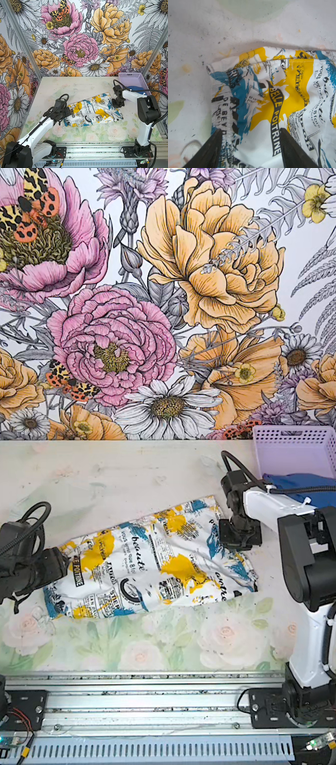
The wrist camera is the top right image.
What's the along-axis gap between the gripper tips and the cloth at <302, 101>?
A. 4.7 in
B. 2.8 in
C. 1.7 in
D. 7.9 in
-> B
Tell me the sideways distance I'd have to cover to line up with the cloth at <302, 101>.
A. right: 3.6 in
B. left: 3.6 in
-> A
